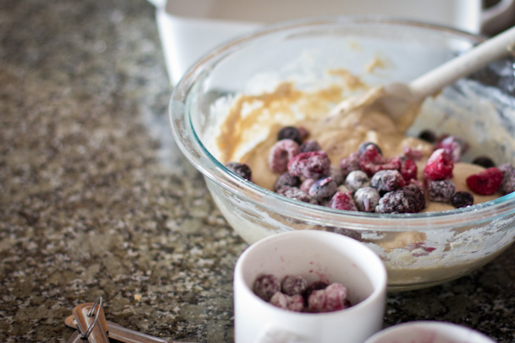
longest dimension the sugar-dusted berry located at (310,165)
2.1 cm.
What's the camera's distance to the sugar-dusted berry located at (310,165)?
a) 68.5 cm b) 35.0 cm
b)
